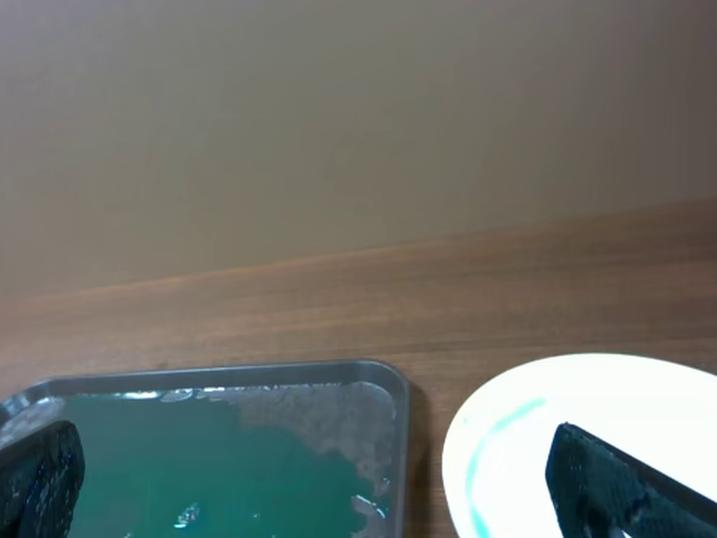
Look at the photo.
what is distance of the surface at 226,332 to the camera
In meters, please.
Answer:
0.515 m.
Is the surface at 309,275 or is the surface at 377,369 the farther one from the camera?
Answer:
The surface at 309,275.
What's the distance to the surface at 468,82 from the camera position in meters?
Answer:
0.532 m.
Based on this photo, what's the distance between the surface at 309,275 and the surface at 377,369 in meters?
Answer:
0.235 m.
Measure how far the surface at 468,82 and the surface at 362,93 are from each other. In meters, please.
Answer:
0.115 m.
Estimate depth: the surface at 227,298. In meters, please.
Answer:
0.590 m.
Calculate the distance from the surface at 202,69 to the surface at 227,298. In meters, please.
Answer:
0.272 m.
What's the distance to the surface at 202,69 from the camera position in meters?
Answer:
0.547 m.
